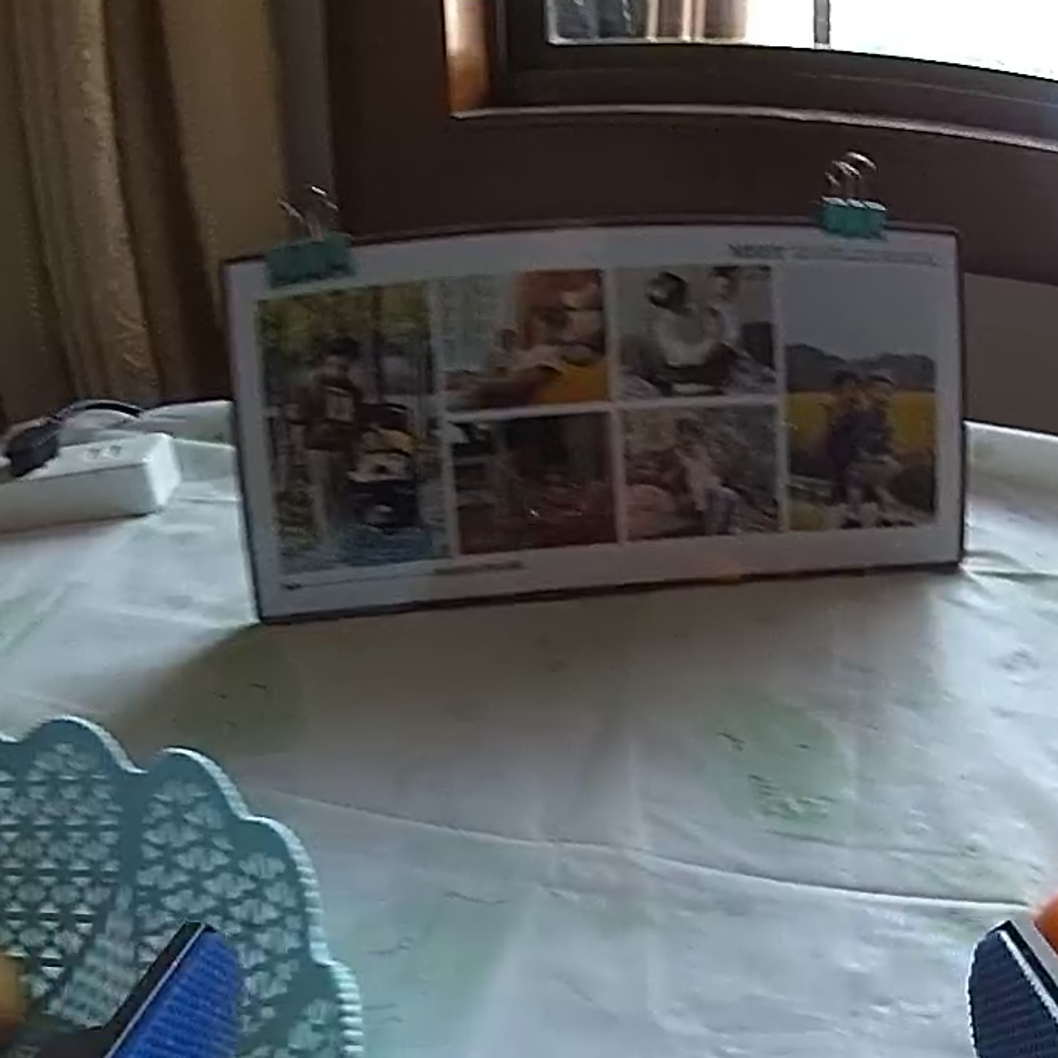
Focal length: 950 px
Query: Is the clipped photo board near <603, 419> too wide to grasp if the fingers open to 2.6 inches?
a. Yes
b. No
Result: a
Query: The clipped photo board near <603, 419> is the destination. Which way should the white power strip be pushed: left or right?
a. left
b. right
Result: b
